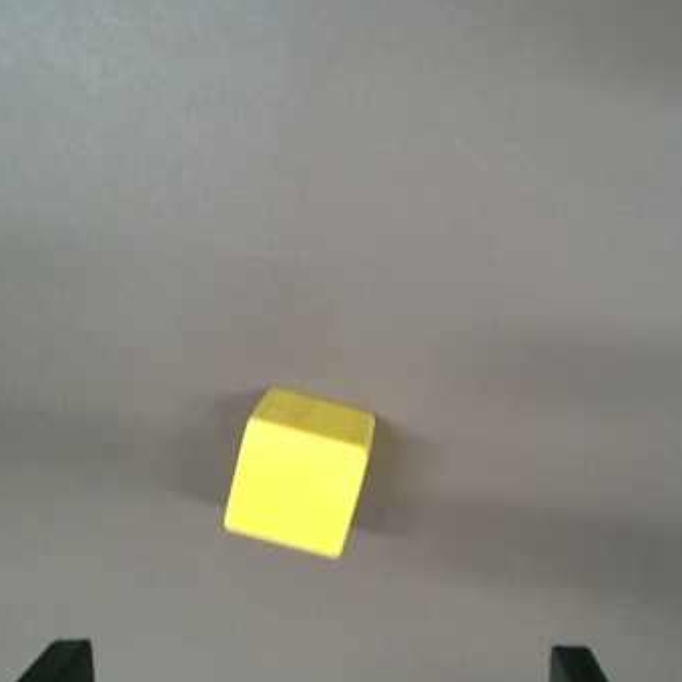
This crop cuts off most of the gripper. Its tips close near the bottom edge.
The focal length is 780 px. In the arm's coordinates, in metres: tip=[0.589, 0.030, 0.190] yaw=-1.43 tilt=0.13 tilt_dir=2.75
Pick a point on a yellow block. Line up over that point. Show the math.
Yellow block: pixel (305, 448)
Spot straight below the gripper: (374, 443)
Offset right in the picture ≈ -0.026 m
Offset up in the picture ≈ 0.002 m
Picture right, in the arm's axes = (cos(yaw), sin(yaw)) = (cos(-1.43), sin(-1.43)) = (0.140, -0.990)
Picture up, in the arm's axes = (-sin(yaw), cos(yaw)) = (0.990, 0.140)
Move = offset right × picture right + offset up × picture up = -0.026 × (0.140, -0.990) + 0.002 × (0.990, 0.140) = (-0.002, 0.026) m
New position = tip + move = (0.589, 0.030) + (-0.002, 0.026) = (0.587, 0.056) m
Distance to move = √((-0.002)² + 0.026²) = 0.026 m
Already lined up (within 0.02 m)? 0.026 ≥ 0.02, so no
